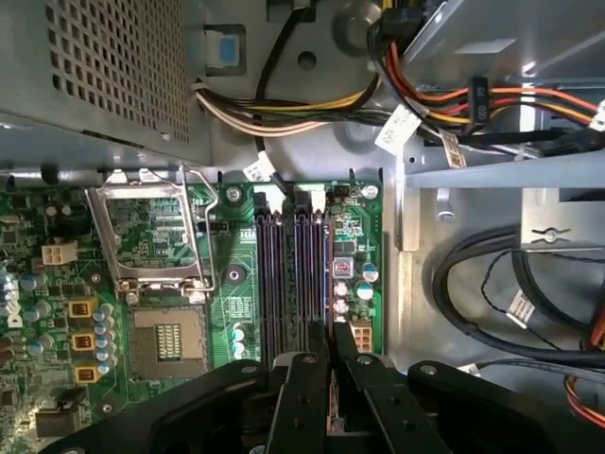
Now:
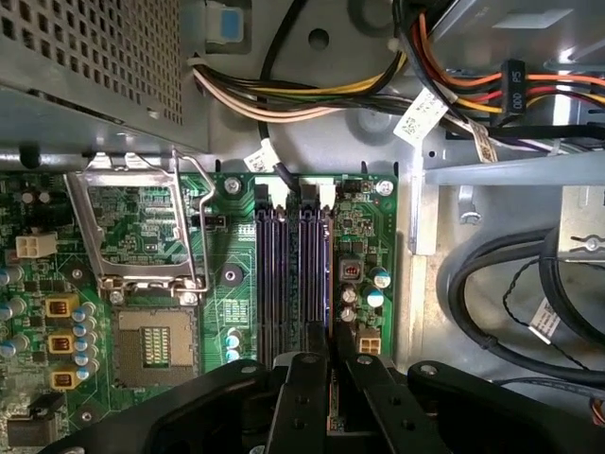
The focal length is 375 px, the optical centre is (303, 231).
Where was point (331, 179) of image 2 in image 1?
[322, 185]
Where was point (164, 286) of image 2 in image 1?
[175, 286]
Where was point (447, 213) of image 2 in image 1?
[429, 212]
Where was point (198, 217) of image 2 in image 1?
[203, 223]
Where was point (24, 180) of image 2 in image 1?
[46, 195]
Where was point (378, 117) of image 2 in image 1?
[363, 129]
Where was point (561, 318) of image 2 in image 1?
[535, 305]
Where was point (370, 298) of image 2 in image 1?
[360, 291]
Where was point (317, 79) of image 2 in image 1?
[306, 97]
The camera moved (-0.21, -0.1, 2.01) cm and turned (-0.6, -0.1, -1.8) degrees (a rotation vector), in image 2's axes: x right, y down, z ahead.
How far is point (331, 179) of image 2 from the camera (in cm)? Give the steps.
Same point in image 1: (322, 185)
Lens distortion: small
With the camera's turn undone = (322, 185) rotated by (0.6, 0.1, 1.8) degrees = (324, 182)
Disparity in x = 324 − 331 = -7 px, too small to triangulate
Depth by eye ≈ 17.0 cm
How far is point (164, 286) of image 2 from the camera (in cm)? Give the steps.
Same point in image 1: (175, 286)
Lens distortion: small
With the camera's turn undone = (175, 286) rotated by (0.6, 0.1, 1.8) degrees = (174, 278)
Disparity in x = 174 − 164 = 10 px
Pixels from centre = 174 − 303 = -129 px
Depth = (focal length × move right − pixels from centre × move ahead) ÷ disparity = (375 × (-0.21) − (-129) × 2.01) ÷ 10 = (-78.75 − (-259.29)) ÷ 10 = 180.54 ÷ 10 = 18.1 cm
